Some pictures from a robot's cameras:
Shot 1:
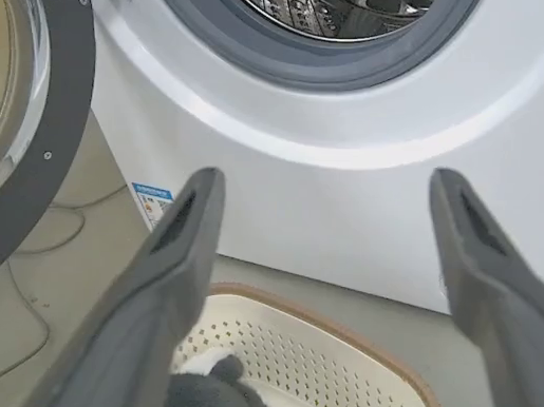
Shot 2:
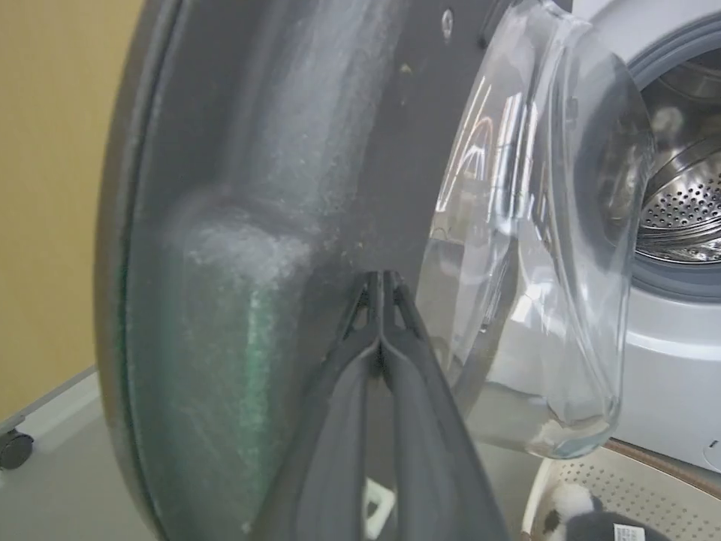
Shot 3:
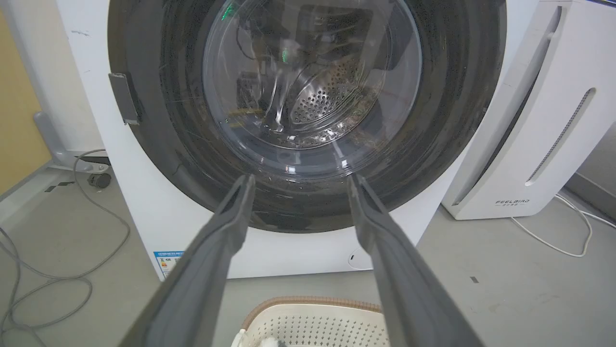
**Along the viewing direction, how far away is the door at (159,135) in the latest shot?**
31.0 cm.

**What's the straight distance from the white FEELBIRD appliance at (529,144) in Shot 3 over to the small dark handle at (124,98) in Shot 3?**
92.7 cm.

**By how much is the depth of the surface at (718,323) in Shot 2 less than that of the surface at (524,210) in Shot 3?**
39.1 cm.

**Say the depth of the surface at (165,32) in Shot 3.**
25.6 cm.

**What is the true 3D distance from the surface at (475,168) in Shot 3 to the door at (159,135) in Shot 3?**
86.6 cm.

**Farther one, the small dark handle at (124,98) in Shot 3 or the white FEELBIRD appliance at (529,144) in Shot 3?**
The white FEELBIRD appliance.

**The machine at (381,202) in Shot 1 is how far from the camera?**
53.9 cm.

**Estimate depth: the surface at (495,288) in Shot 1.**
8.0 cm.

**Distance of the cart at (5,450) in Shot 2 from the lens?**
68.6 cm.

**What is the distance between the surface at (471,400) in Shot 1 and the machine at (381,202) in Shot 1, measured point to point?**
24.2 cm.

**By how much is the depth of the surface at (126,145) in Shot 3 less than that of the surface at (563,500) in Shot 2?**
10.5 cm.

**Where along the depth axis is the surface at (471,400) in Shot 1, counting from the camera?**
57.0 cm.

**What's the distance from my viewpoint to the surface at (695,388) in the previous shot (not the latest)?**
48.3 cm.

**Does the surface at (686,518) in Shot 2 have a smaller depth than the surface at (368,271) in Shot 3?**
Yes.

